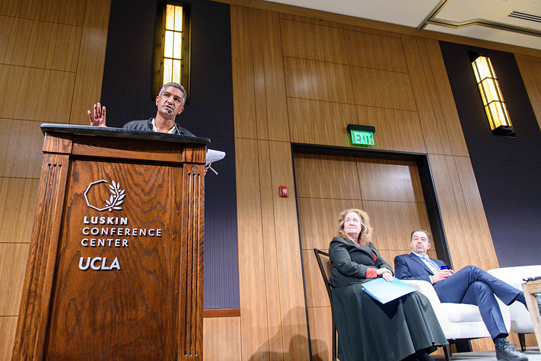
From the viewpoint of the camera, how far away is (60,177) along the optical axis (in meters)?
1.17

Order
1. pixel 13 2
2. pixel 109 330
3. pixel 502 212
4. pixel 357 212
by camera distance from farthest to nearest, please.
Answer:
pixel 502 212 → pixel 13 2 → pixel 357 212 → pixel 109 330

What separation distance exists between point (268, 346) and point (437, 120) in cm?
336

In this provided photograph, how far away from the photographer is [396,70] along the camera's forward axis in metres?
4.86

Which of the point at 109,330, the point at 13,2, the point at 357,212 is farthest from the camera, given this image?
the point at 13,2

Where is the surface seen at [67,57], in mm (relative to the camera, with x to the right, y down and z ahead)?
(-1938, -1172, 3646)

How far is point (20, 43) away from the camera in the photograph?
3.58 metres

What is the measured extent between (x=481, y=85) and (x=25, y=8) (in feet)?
17.9

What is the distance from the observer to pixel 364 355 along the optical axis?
7.37 ft

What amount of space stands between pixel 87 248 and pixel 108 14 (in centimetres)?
353

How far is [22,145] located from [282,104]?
247cm

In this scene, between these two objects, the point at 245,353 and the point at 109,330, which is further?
the point at 245,353

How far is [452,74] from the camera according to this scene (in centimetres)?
514

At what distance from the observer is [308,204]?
13.2 feet

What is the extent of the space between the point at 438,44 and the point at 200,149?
5.03m

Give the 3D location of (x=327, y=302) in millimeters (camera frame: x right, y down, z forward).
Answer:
(554, 1182, 3711)

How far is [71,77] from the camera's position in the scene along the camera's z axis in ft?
11.7

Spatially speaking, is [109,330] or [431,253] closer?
[109,330]

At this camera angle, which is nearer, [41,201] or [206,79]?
[41,201]

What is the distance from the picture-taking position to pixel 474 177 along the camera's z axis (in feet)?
15.1

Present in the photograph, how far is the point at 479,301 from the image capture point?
104 inches

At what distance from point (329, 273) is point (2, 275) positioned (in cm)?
247

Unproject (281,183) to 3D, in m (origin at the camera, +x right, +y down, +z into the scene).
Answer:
(0.11, 0.03, 3.80)
